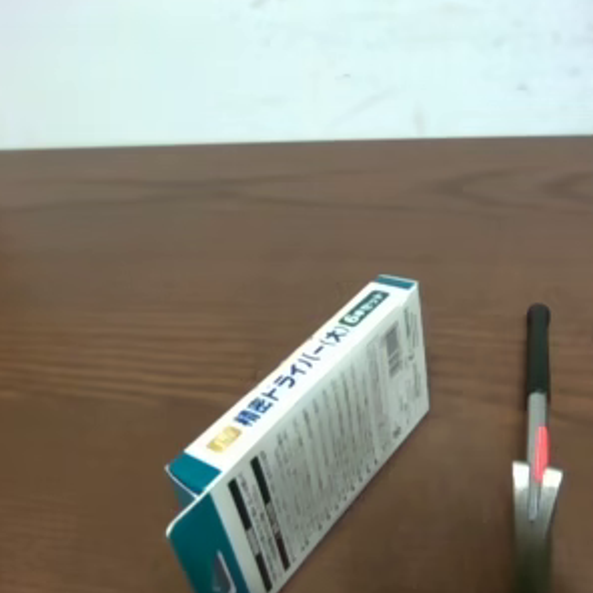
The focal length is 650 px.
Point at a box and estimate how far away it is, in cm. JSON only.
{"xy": [269, 475], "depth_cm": 23.0}
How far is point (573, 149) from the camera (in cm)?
55.7
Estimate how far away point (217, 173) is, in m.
0.58
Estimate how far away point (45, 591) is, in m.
0.27
